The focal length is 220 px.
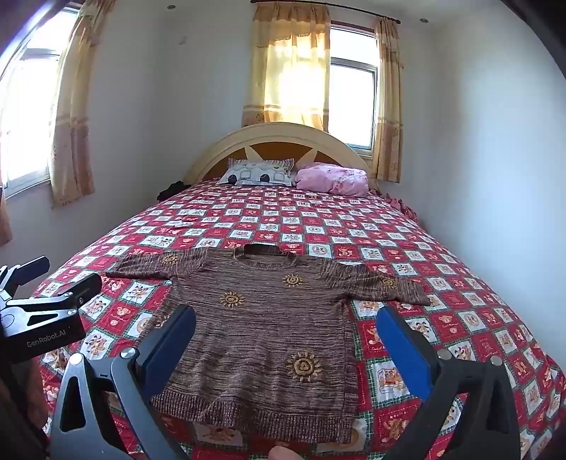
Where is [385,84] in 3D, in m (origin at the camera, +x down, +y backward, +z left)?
(-1.468, -1.447, -0.923)

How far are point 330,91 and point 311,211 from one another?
55.83 inches

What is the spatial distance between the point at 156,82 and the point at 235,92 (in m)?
0.977

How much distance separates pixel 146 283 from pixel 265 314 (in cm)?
33.3

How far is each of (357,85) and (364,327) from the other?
2163 mm

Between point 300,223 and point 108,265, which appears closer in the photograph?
point 108,265

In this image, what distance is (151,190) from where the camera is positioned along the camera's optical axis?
199.6 centimetres

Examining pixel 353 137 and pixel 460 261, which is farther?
pixel 353 137

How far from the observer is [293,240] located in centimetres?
77.6

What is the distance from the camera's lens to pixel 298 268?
23.17 inches

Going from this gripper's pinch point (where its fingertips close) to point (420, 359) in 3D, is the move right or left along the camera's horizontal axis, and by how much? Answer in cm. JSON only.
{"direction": "right", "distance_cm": 5.1}

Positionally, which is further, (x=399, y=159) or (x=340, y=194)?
(x=399, y=159)

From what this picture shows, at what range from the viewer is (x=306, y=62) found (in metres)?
1.475

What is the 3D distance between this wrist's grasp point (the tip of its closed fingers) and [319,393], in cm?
23.3

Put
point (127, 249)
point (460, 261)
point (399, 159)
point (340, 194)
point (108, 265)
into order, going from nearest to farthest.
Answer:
point (108, 265), point (127, 249), point (460, 261), point (340, 194), point (399, 159)

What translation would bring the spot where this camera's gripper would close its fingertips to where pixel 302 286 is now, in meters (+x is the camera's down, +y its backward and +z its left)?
(0.066, -0.386, -0.041)

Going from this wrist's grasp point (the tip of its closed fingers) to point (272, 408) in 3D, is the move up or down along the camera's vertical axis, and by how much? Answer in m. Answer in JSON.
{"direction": "down", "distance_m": 0.194}

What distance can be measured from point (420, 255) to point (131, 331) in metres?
0.921

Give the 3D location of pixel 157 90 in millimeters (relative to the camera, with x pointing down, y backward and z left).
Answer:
(-1640, -1594, 1376)

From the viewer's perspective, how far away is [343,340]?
0.349 m

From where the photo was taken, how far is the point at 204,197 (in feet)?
4.229

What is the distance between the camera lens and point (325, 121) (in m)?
1.720

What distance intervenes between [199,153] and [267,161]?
2.368ft

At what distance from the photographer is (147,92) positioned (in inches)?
59.54

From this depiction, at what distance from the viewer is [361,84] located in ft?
5.259

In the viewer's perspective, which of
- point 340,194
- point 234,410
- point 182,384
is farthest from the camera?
point 340,194

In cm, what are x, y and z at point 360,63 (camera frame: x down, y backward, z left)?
(-176.8, -148.5, -73.3)
